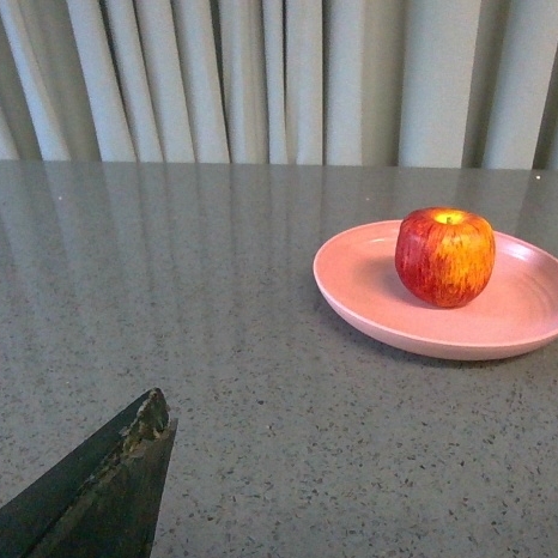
[request] Not the length, the width: how wide is the apple? Use a full sentence.
[reply] The apple is roughly 2.7 inches across.
[request] Of the two, the plate and the apple, which one is farther back? Use a full sentence.
[reply] As for the plate and the apple, the farther away is the plate.
